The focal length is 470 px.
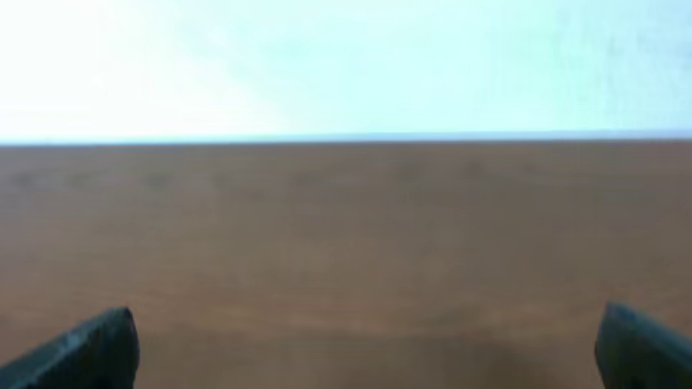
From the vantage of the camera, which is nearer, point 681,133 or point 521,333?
point 521,333

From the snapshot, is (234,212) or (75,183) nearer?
(234,212)

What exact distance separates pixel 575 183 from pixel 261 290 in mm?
388

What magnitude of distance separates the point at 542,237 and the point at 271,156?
0.37 m

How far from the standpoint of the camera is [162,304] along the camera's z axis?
0.44m

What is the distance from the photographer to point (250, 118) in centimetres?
66.0

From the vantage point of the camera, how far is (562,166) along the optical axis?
58.7 cm

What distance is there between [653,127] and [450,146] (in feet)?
0.88

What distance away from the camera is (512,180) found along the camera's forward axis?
0.57 meters

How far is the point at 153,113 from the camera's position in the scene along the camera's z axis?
26.64 inches

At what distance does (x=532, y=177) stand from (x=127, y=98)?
563 millimetres

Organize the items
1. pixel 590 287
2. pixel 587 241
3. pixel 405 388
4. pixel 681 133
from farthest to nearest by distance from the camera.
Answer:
pixel 681 133 → pixel 587 241 → pixel 590 287 → pixel 405 388

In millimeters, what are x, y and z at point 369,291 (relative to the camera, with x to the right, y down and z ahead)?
(23, 90, 437)

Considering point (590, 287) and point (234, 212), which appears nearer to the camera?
point (590, 287)

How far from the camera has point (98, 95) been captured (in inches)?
26.53

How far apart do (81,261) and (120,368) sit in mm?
468

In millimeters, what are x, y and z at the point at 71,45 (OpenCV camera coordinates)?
(-374, -204, 638)

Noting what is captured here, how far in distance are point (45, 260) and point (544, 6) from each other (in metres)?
0.62

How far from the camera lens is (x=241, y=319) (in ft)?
1.38

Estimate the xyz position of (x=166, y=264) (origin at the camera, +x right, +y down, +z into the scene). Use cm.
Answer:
(-18.2, 7.1, 48.6)

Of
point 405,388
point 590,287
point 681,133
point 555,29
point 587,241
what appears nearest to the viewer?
point 405,388

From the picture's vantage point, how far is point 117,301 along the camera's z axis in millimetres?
449

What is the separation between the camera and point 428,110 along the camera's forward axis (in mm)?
614
